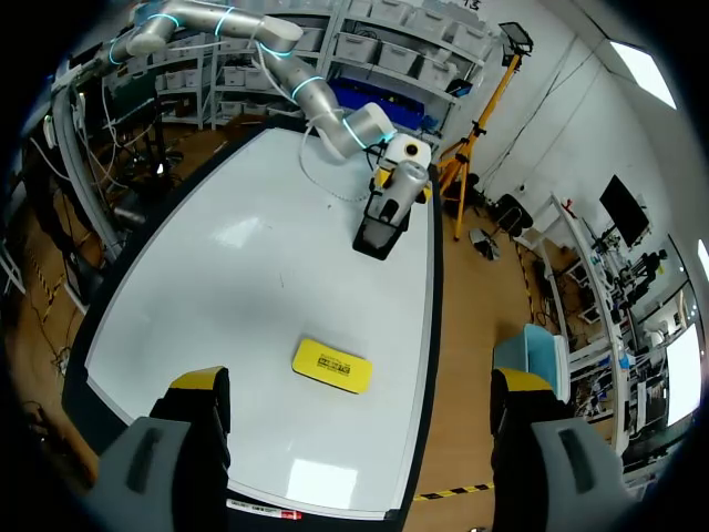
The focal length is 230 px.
- Tell me how far into the scene point <466, 325> sits, measured from the camera.
- 1425 millimeters.
- Taking point <431, 347> as the reference, how far behind it is point <490, 247> in depth?
- 1490 millimeters.
- How far back from the lens is point <318, 296>?
- 382 millimeters.
